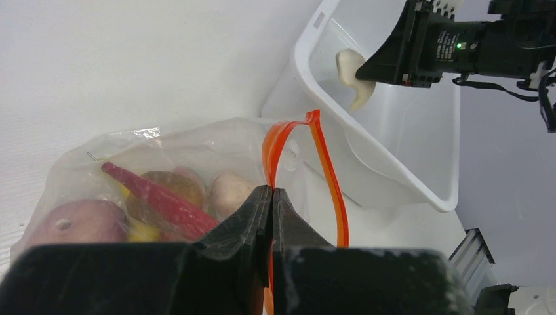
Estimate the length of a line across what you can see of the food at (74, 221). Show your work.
Actual size ≈ 7.3 cm
Edges: (39, 224), (125, 219)
Apparent size = √((125 − 39)² + (224 − 219)²) = 86 px
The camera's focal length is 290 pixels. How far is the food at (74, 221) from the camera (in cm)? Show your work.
Depth = focal length × actual size ÷ apparent size = 290 × 7.3 ÷ 86 = 24.6 cm
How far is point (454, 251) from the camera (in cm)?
62.7
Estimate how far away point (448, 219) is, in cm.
65.3
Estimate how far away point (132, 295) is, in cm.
3.0
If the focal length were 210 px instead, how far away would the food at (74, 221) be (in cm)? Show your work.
Depth = focal length × actual size ÷ apparent size = 210 × 7.3 ÷ 86 = 17.8 cm
